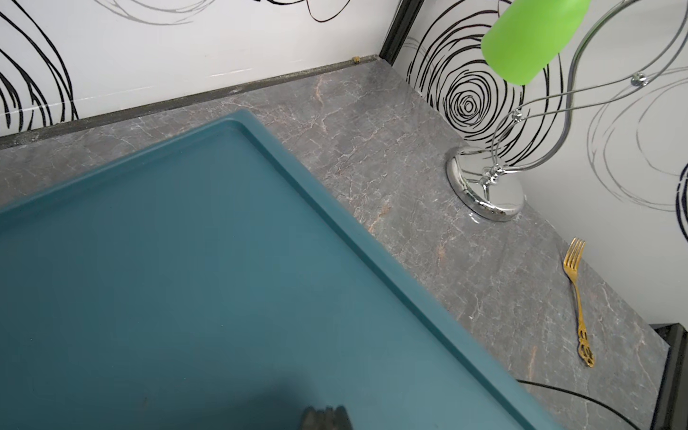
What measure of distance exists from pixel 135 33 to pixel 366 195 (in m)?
0.35

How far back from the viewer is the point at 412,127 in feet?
2.04

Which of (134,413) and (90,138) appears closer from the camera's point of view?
(134,413)

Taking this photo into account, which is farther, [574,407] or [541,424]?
[574,407]

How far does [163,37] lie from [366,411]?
48.2 cm

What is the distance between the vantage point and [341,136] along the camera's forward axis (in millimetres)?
531

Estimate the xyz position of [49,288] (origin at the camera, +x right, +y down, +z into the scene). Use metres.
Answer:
(-0.099, 0.023, 0.098)

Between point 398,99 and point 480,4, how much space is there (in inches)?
8.16

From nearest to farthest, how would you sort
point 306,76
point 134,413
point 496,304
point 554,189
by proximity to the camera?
1. point 134,413
2. point 496,304
3. point 306,76
4. point 554,189

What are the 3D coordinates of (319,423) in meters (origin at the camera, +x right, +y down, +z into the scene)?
(-0.007, 0.051, 0.079)

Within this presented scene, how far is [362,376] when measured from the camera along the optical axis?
10.7 cm

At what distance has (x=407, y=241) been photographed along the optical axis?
459 millimetres

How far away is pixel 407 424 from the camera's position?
0.10m

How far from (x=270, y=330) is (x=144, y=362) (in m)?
0.04

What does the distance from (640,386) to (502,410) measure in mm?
540

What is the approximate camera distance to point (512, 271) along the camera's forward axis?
50.4 centimetres

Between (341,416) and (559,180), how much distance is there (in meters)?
0.68

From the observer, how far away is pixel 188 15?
420 mm

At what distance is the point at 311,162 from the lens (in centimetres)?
47.4

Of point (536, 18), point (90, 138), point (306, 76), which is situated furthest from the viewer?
point (306, 76)

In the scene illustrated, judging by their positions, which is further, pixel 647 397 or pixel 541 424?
pixel 647 397

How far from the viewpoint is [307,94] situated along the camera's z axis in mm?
557

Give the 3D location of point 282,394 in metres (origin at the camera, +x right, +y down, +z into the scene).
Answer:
(-0.020, 0.055, 0.098)
